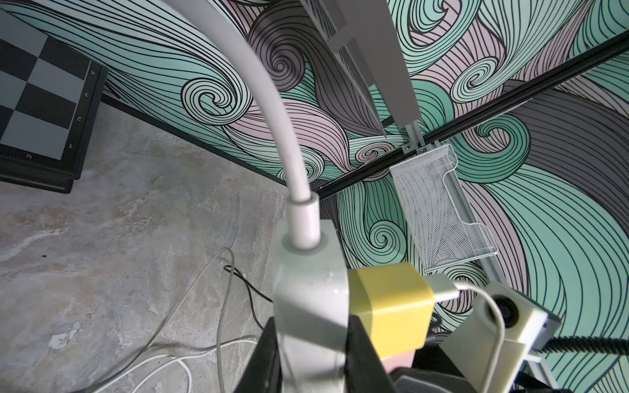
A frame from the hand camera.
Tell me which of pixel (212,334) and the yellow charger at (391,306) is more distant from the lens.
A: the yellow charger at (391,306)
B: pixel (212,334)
B
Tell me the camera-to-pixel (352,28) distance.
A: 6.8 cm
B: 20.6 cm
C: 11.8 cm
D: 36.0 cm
B
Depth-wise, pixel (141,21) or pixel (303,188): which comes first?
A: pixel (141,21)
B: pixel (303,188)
B
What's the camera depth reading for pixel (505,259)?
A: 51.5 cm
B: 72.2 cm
A
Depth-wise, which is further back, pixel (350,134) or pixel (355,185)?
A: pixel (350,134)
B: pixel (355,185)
B
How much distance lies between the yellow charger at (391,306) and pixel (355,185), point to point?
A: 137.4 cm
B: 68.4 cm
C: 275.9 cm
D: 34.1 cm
B
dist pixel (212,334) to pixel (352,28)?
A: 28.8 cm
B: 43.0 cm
B
